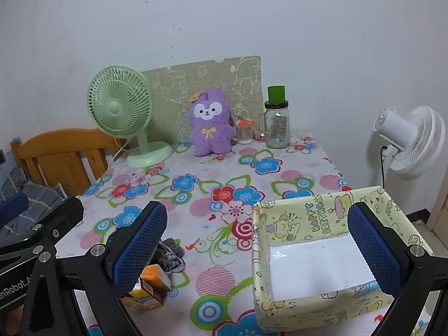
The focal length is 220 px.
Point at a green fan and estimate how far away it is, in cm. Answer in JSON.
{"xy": [119, 98], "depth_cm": 49.9}
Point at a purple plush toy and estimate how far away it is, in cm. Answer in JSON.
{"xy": [212, 132], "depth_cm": 65.3}
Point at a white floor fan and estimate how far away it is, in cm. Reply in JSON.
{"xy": [415, 137], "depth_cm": 62.4}
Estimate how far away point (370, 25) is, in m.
0.67
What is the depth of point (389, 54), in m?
0.71
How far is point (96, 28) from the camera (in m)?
0.60
